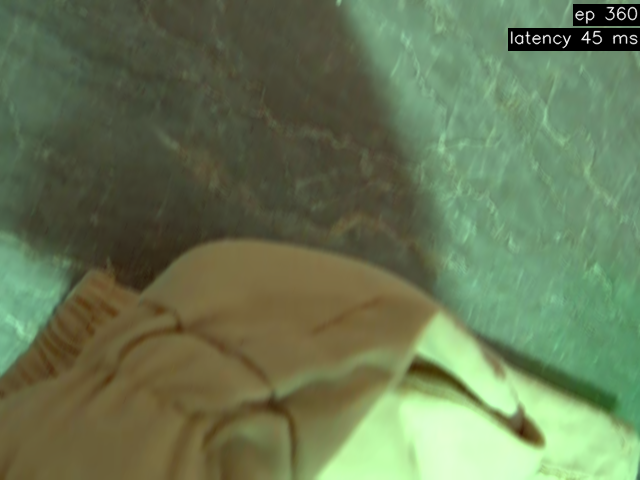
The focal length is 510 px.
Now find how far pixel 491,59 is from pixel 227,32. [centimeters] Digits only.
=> 15
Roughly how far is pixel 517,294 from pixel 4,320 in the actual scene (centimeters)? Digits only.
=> 29
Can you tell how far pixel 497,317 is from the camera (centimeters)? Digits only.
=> 34
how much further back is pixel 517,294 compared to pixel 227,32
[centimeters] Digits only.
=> 16
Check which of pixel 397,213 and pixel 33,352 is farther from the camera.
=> pixel 397,213
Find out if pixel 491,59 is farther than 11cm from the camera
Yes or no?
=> Yes.
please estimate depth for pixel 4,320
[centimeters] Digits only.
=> 16
